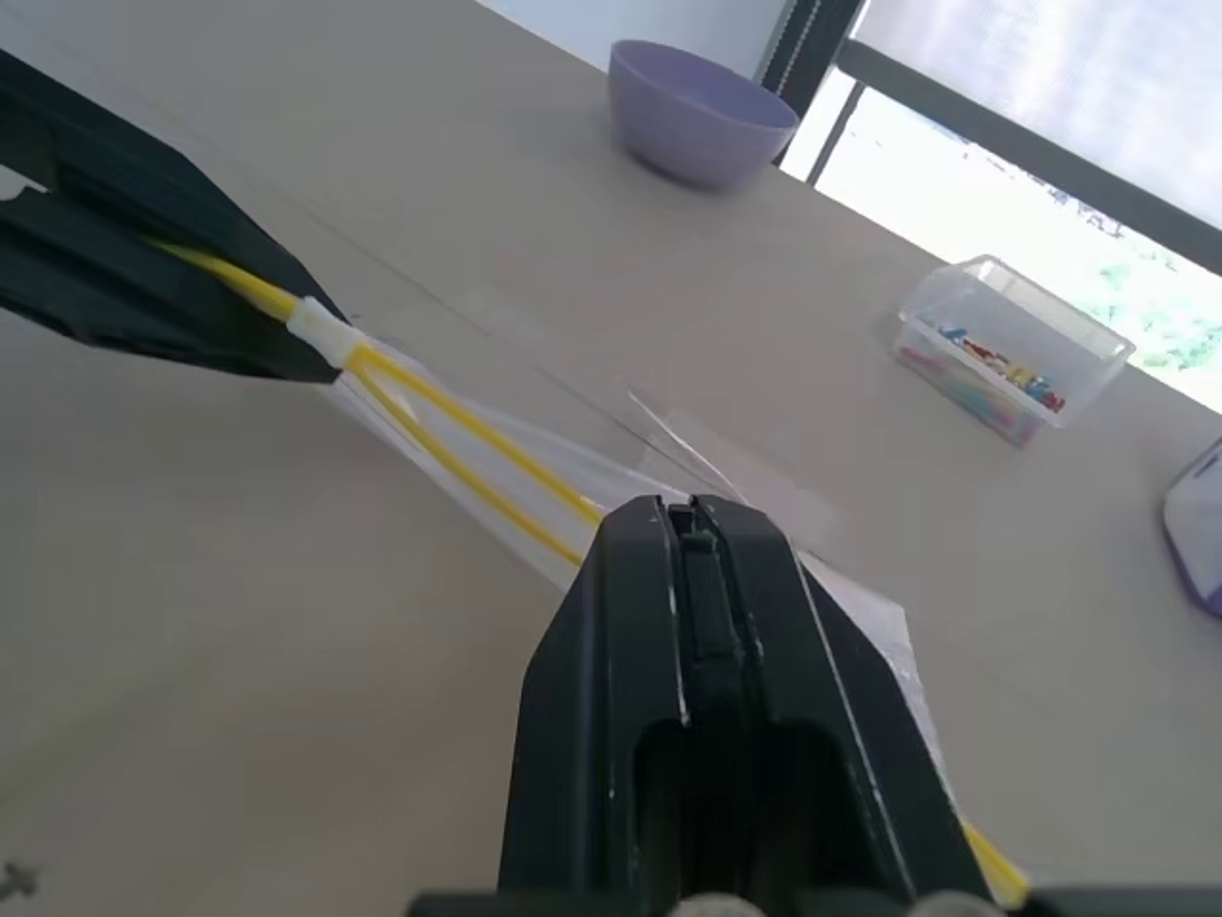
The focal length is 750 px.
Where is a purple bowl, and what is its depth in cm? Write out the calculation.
Location: (701, 111)
Edge pixels: (608, 82), (774, 156)
Size in the image = sqrt((774 - 608)**2 + (156 - 82)**2) = 182 px
Actual size ~ 11.8 cm
Depth = focal length * actual size / size in the image = 750 * 11.8 / 182 = 48.6 cm
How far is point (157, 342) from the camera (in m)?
0.127
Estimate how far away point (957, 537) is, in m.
0.306
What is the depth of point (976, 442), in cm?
37.5
